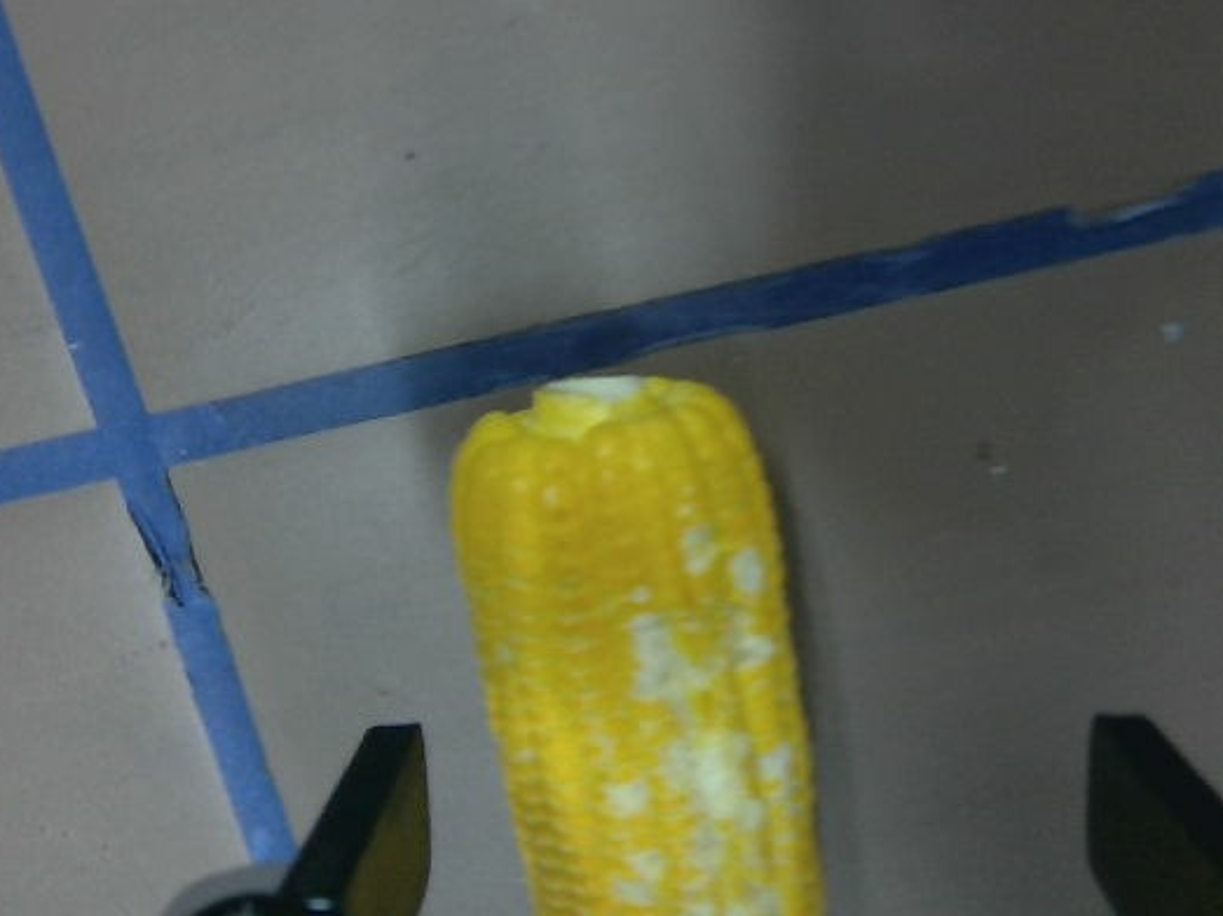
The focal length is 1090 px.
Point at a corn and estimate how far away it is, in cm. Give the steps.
Location: (615, 523)
Edge pixels: (484, 677), (788, 634)
Apparent size = sqrt((788 - 484)**2 + (677 - 634)**2) = 307 px
Real size ~ 4.9 cm
Depth = focal length * real size / apparent size = 1090 * 4.9 / 307 = 17.4 cm
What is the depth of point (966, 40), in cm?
18.6
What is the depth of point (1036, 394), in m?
0.198
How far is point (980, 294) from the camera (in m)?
0.195
